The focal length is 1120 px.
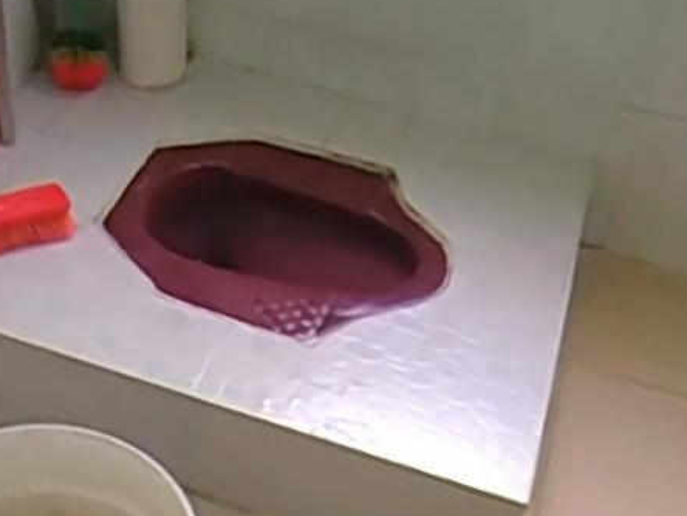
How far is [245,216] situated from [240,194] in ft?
0.107

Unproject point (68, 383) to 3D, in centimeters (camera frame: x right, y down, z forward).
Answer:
(-34.5, 15.8, 138.9)

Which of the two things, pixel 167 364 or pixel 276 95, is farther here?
pixel 276 95

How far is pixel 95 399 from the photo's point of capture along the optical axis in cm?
139.9

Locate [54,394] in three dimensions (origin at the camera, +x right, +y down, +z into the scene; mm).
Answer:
(-369, 174, 1411)

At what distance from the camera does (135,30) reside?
69.13 inches

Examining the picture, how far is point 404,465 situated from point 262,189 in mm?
474

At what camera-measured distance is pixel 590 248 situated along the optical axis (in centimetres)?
199.9

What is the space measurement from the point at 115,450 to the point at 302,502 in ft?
1.420

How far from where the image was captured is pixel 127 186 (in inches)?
64.38

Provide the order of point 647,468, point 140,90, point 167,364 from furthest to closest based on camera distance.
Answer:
1. point 140,90
2. point 647,468
3. point 167,364

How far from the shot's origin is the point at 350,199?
167.7 cm

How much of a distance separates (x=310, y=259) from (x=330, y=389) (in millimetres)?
308

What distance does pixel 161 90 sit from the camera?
5.851ft

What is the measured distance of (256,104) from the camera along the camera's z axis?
5.827 ft

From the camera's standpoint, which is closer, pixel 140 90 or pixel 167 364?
pixel 167 364

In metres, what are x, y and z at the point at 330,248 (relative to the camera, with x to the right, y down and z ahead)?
(-0.020, -0.014, 1.648)

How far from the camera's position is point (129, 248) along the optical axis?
1530 millimetres

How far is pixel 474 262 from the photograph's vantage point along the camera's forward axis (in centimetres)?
162.8

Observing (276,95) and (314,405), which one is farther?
(276,95)

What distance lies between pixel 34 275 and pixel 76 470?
39.4 cm

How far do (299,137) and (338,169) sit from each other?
113 mm

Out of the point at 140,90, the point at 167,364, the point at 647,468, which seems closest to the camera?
the point at 167,364
